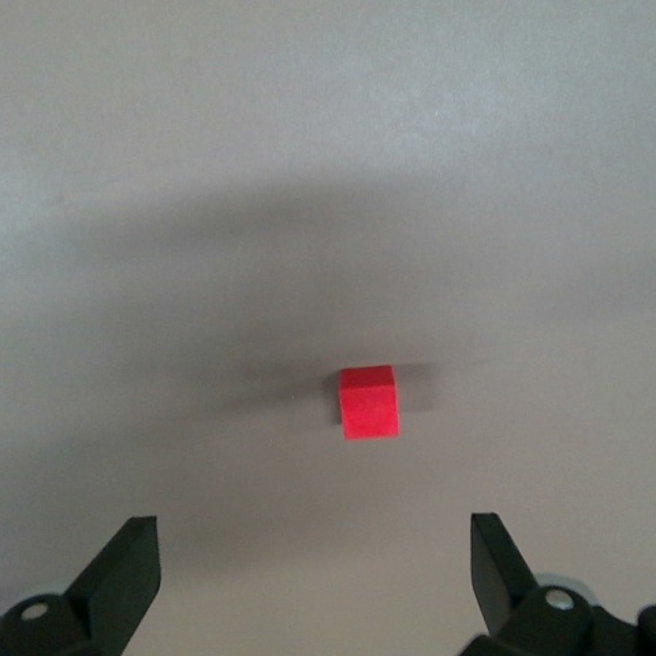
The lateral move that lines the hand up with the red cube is 0.9 inches right.
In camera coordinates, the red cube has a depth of 12.9 inches.
